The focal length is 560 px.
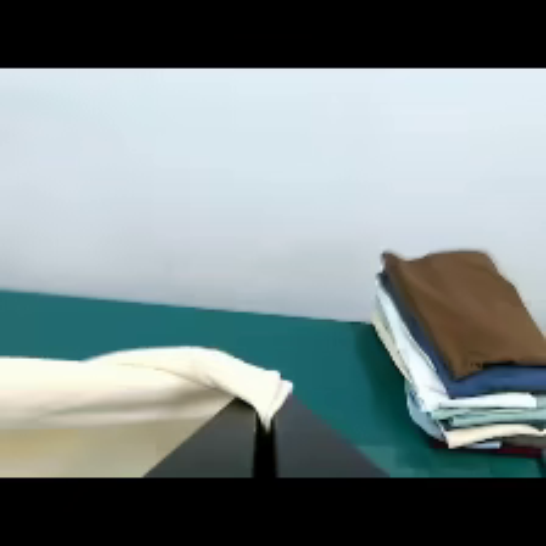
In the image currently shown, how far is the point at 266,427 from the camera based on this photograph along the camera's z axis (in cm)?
13.6

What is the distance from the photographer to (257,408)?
0.138m

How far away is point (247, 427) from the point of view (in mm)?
126

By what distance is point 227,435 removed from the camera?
4.81 inches

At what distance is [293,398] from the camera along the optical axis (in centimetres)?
15.3

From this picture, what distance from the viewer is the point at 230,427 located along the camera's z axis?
12.7cm

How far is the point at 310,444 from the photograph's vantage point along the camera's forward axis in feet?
0.396

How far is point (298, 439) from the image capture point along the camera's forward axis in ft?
0.412
